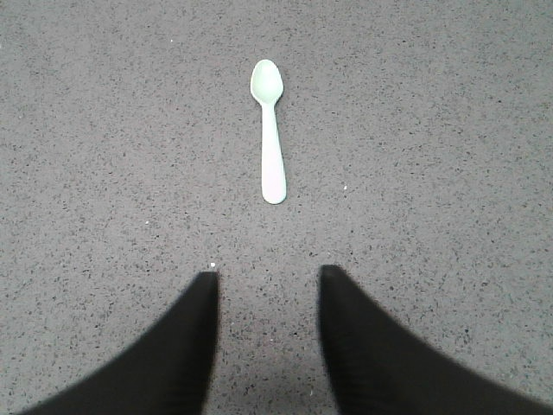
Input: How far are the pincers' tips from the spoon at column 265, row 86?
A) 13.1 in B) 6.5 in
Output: A
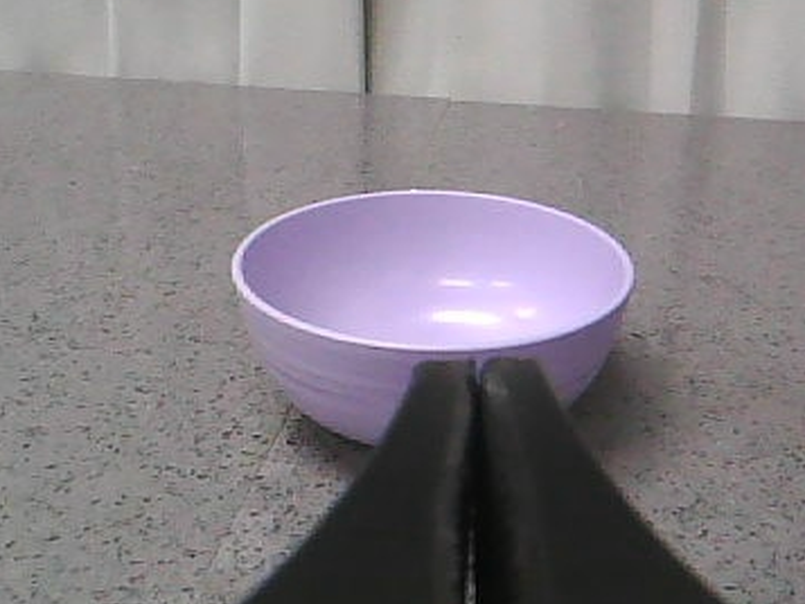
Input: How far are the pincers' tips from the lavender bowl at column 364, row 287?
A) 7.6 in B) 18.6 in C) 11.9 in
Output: C
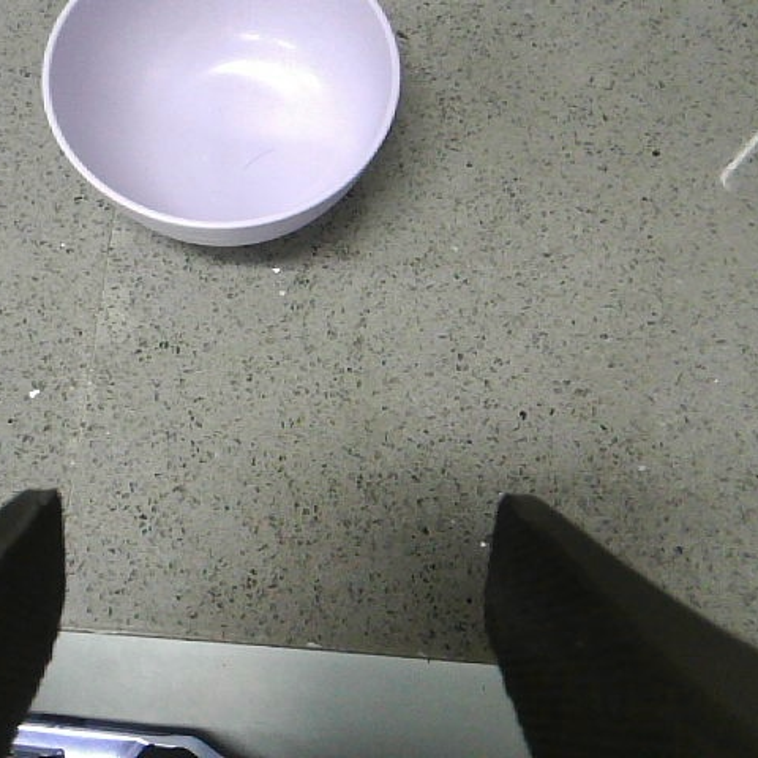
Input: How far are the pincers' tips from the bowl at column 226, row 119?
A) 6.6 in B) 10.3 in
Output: B
